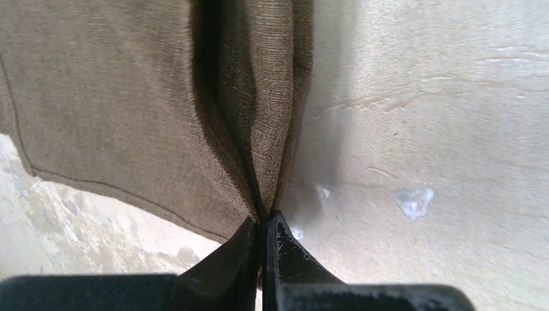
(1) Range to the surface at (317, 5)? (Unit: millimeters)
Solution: Its depth is about 135 millimeters.
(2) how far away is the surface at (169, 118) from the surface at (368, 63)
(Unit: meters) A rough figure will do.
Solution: Roughly 0.11 meters in a straight line.
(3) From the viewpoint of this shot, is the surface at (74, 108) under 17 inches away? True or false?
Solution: True.
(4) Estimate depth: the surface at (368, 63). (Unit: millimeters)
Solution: Somewhere near 135 millimeters.
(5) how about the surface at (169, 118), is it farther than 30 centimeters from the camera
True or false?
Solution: False.
